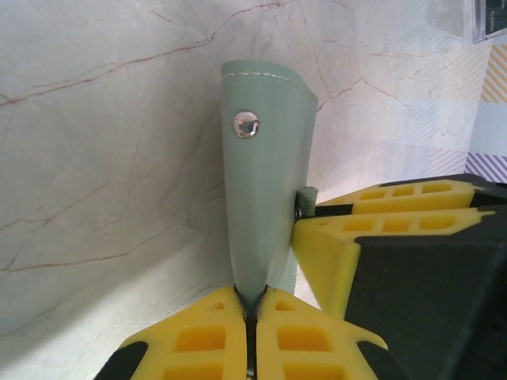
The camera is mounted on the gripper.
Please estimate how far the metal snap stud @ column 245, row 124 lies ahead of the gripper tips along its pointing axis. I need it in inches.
0.3in
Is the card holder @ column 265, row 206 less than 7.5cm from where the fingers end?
yes
